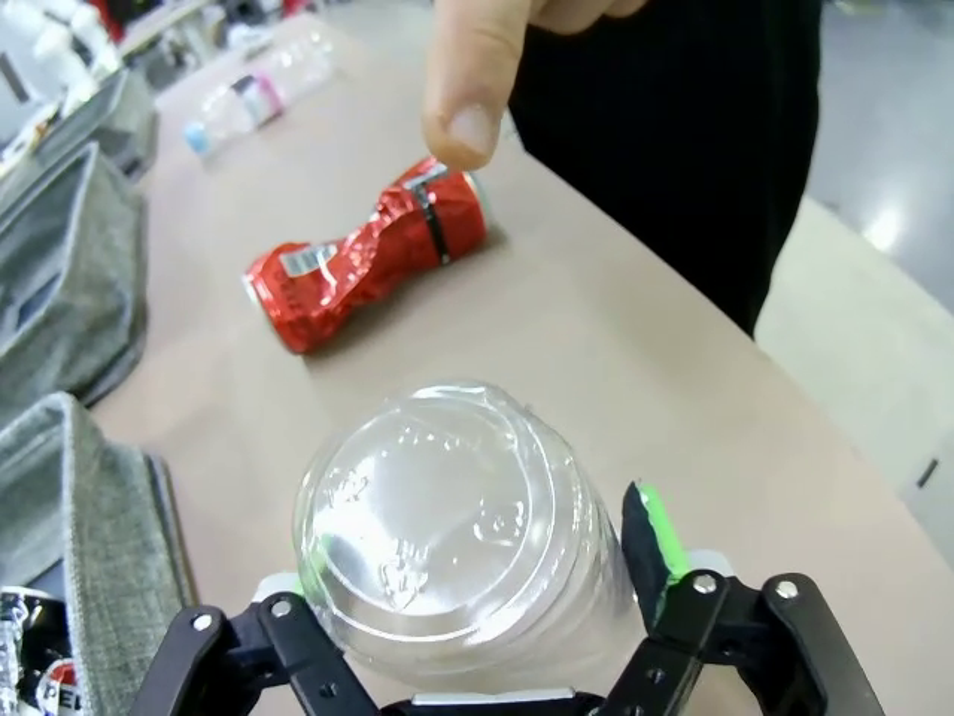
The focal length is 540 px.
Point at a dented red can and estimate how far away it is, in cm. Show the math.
Pixel: (367, 258)
Opposite edges: (266, 317), (476, 185)
Size in pixels = sqrt((476 - 266)^2 + (317 - 185)^2) = 248 px
Real size ≈ 11.7 cm
Depth = focal length * real size / size in pixels = 540 * 11.7 / 248 = 25.5 cm
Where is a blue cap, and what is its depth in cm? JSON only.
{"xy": [196, 137], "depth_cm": 45.1}
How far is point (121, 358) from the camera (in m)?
0.31
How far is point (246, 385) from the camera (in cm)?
27.5
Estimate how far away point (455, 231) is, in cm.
26.6
